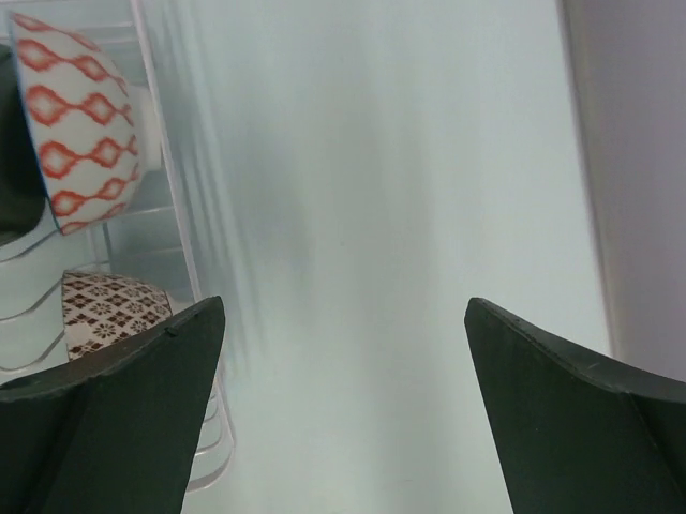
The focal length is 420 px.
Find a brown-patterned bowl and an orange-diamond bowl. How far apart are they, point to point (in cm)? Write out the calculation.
Brown-patterned bowl: pixel (107, 305), depth ≈ 19.7 cm
Orange-diamond bowl: pixel (75, 117), depth ≈ 18.9 cm
Gap in the image plane ≈ 8.8 cm
Depth gap = 19.7 - 18.9 = 0.8 cm
Straight-line distance = √(gap in the image plane² + depth gap²) = √(8.8² + 0.8²) = 8.8 cm
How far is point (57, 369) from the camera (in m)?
0.086
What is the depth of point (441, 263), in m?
0.359
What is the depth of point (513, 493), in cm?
11.0
